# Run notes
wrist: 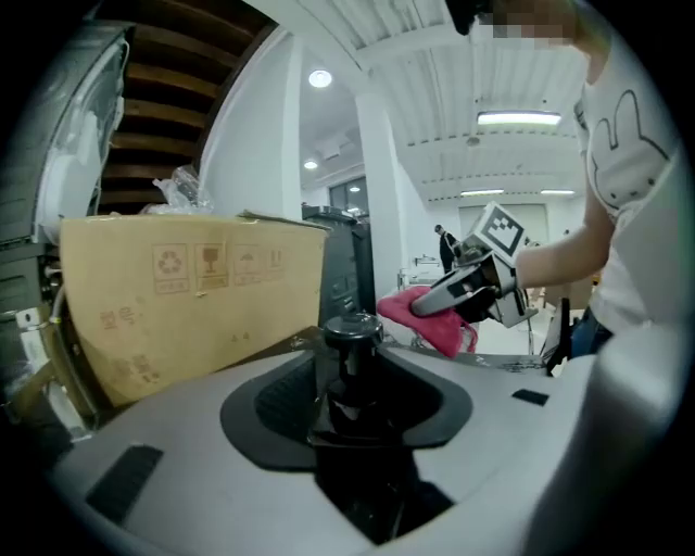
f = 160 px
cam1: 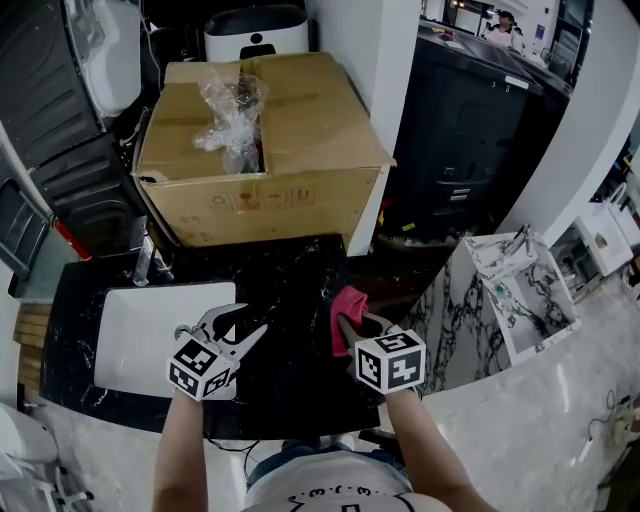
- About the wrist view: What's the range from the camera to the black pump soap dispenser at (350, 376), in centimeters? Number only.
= 8.8
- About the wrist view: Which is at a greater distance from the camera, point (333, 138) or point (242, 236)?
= point (333, 138)
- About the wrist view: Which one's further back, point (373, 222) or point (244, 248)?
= point (373, 222)
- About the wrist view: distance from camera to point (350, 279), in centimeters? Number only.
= 115.7
